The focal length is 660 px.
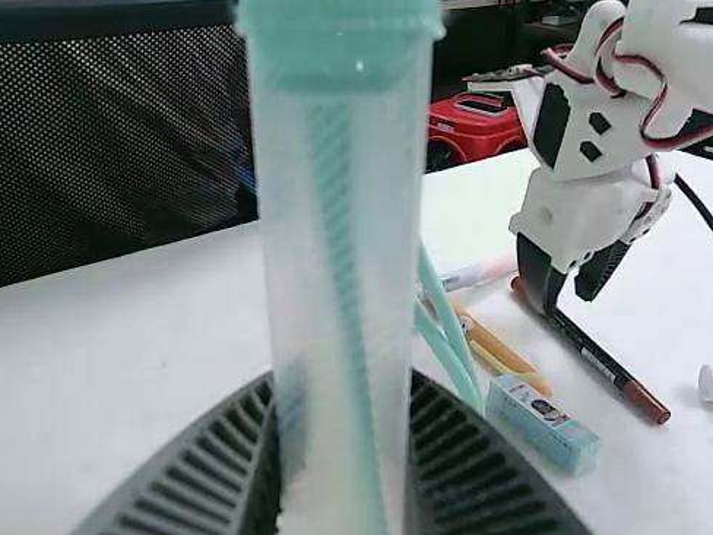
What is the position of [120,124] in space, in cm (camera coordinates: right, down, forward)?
(-18.3, -11.1, 51.2)

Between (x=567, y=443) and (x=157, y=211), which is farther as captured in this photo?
(x=157, y=211)

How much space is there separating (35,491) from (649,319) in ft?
1.161

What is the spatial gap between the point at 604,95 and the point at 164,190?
0.381 m

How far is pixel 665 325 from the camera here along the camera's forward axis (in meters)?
0.408

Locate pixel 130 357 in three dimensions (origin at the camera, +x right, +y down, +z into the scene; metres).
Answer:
(-0.131, 0.052, 0.384)

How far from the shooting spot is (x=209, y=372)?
14.41 inches

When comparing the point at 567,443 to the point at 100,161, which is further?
the point at 100,161

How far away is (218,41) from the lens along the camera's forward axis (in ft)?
1.710

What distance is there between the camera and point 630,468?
1.010 ft

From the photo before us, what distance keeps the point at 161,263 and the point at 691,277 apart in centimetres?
37.2

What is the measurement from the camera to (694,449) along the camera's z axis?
31.5 cm

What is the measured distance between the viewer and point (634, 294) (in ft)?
1.440

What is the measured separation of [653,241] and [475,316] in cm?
17.7

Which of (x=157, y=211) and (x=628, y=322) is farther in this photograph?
(x=157, y=211)

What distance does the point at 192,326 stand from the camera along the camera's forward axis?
0.404 metres

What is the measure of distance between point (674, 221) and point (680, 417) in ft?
0.797

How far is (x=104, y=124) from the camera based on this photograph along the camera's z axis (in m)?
0.505

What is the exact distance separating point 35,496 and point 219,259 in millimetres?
205

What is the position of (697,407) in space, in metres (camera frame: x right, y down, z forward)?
(0.175, 0.072, 0.342)

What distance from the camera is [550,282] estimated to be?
0.383 m
